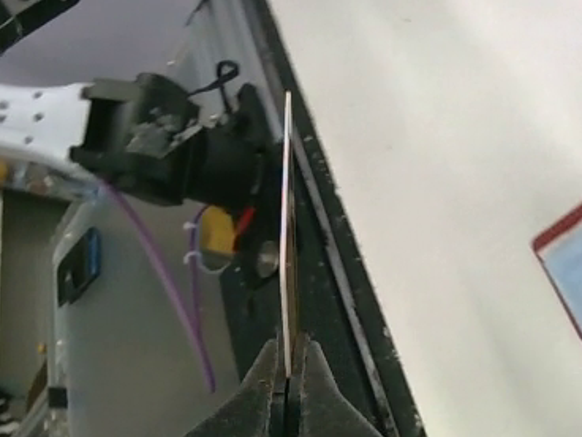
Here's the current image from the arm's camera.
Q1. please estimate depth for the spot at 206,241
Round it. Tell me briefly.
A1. The depth of the spot at 206,241 is 24 in.

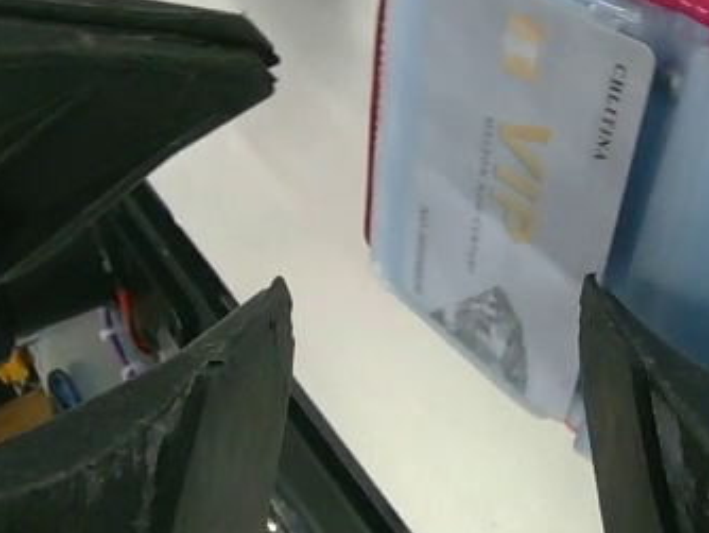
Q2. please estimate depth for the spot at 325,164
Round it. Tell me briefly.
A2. The depth of the spot at 325,164 is 10 in.

